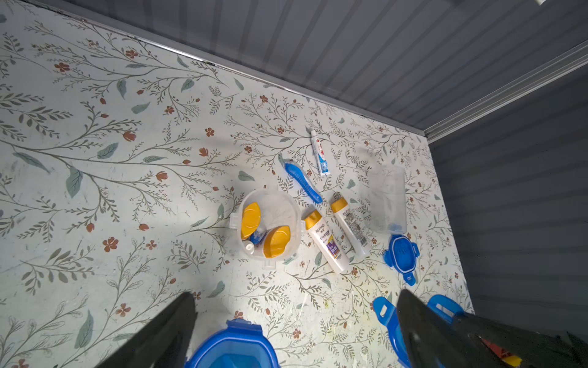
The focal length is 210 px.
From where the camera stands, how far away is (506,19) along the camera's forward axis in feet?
1.343

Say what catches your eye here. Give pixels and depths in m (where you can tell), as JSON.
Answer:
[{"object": "small toothpaste tube", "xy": [319, 153], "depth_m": 0.458}, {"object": "open jar", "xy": [283, 207]}, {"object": "blue toothbrush", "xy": [303, 184], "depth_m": 0.419}, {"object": "loose lid", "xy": [401, 254], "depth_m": 0.498}, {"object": "empty jar", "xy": [386, 197], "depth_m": 0.491}]

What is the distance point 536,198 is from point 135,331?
864 millimetres

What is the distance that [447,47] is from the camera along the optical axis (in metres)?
0.460

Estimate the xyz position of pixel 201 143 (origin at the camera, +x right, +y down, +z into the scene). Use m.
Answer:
(-0.160, -0.067, 0.360)

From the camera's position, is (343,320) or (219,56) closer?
(343,320)

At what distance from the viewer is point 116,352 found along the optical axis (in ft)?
0.210

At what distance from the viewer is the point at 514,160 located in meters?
0.561

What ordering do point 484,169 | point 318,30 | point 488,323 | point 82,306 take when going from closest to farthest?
point 488,323 → point 82,306 → point 318,30 → point 484,169

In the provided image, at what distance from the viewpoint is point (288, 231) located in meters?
0.254

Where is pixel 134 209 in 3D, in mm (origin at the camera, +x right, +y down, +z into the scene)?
(-223, 34, 290)

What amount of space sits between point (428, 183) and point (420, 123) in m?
0.215

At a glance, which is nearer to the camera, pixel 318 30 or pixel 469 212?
pixel 318 30

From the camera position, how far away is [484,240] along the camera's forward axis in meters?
0.601

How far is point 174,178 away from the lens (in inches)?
12.77

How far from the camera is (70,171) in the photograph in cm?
27.0

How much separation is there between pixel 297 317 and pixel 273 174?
240 millimetres

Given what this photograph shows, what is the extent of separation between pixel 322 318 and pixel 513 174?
0.634m
